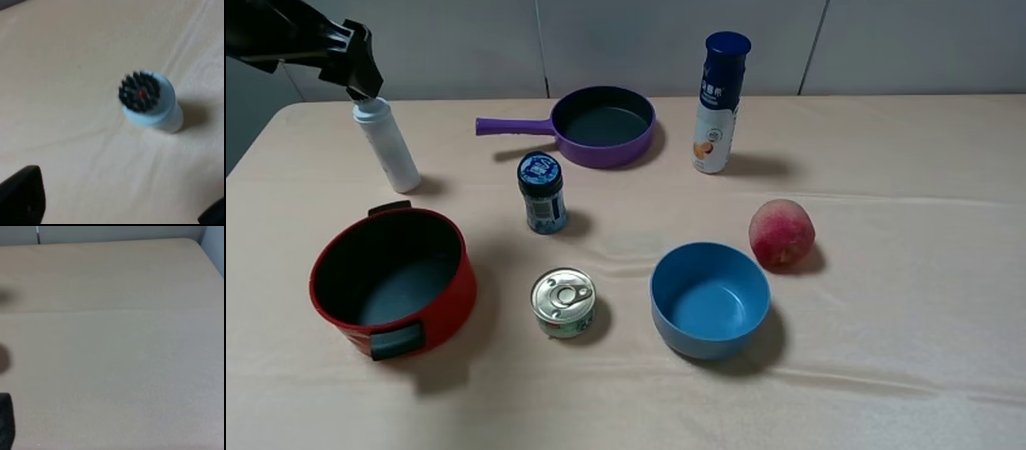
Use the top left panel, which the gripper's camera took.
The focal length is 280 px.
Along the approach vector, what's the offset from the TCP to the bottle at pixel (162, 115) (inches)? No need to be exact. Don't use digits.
three inches

